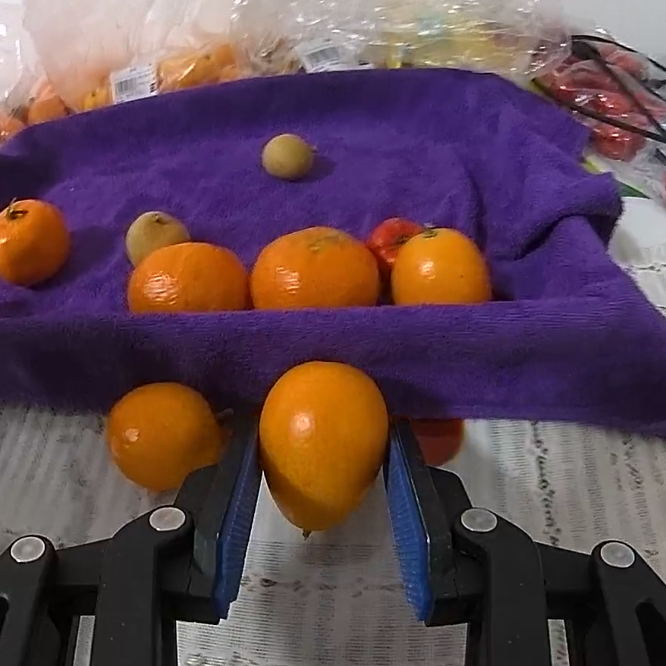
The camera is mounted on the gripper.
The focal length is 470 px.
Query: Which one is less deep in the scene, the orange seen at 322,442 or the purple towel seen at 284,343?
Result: The orange
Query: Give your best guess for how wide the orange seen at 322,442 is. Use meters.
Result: 0.030 metres
